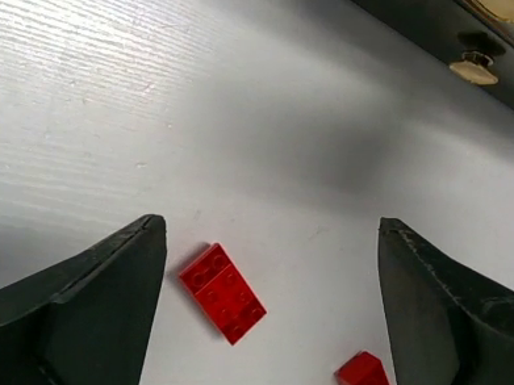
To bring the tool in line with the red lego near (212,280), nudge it left.
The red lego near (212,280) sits 32.0 cm from the camera.
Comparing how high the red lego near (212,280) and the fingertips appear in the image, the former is lower.
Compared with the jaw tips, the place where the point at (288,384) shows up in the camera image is lower.
